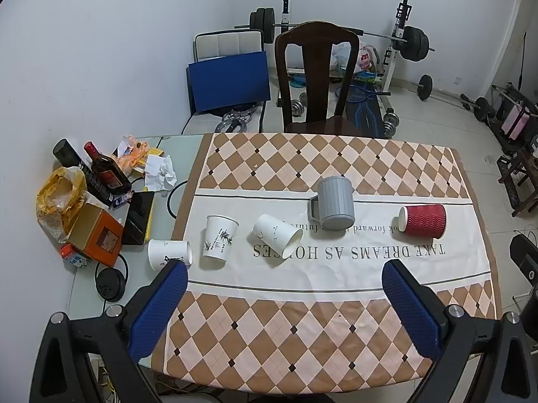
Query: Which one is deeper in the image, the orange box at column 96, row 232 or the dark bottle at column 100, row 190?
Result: Depth comparison of the dark bottle at column 100, row 190 and the orange box at column 96, row 232: the farther is the dark bottle.
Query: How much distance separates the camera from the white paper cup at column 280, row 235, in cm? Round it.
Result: Seen from the camera, the white paper cup at column 280, row 235 lies at a depth of 46 centimeters.
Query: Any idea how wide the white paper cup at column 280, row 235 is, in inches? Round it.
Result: Width-wise, the white paper cup at column 280, row 235 comes in at 2 inches.
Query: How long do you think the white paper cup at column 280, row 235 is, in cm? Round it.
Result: End to end, the white paper cup at column 280, row 235 spans about 11 centimeters.
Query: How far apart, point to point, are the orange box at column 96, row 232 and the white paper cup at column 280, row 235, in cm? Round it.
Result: The vector from the orange box at column 96, row 232 to the white paper cup at column 280, row 235 has a length of 42 centimeters.
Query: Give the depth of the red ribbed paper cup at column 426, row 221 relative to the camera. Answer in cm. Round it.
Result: From the viewpoint of this photo, the red ribbed paper cup at column 426, row 221 is 47 centimeters away.
